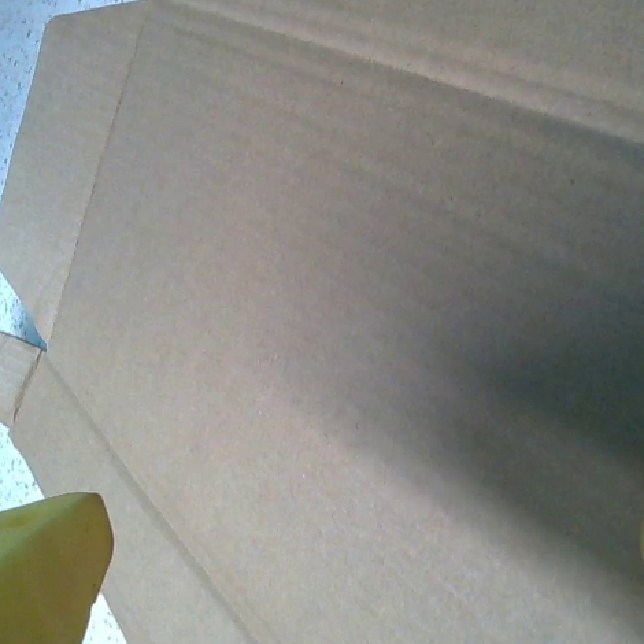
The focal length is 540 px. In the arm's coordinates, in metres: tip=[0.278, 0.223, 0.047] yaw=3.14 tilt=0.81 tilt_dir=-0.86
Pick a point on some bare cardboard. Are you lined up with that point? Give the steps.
Bare cardboard: pixel (377, 262)
Where the gripper would land if it went straight down: (463, 486)
Gap right in the image ≈ -0.022 m
Gap up in the image ≈ 0.056 m
Image right, in the arm's axes = (cos(yaw), sin(yaw)) = (cos(3.14), sin(3.14)) = (-1.000, 0.002)
Image up, in the arm's axes = (-sin(yaw), cos(yaw)) = (-0.002, -1.000)
Move = gap right × image right + gap up × image up = -0.022 × (-1.000, 0.002) + 0.056 × (-0.002, -1.000) = (0.022, -0.056) m
New position = tip + move = (0.278, 0.223) + (0.022, -0.056) = (0.300, 0.167) m
Distance to move = √(0.022² + (-0.056)²) = 0.060 m
Lined up (within 0.02 m)? 0.060 ≥ 0.02, so no
